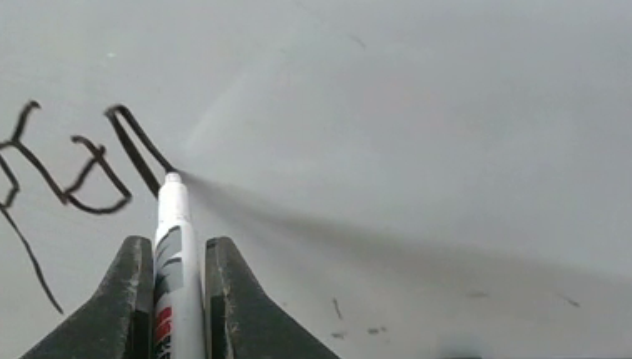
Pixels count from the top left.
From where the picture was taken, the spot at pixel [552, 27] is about 15.8 cm away.
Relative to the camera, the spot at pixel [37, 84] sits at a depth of 18.8 cm.
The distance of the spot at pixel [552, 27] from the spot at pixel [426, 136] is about 3.7 cm.
